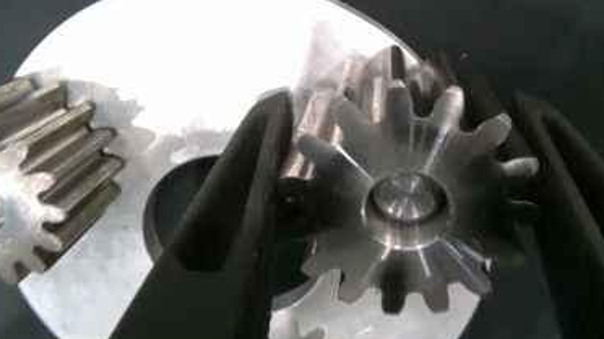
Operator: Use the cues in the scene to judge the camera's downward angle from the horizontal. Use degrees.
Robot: 64°
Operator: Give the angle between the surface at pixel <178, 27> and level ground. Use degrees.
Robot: 6°
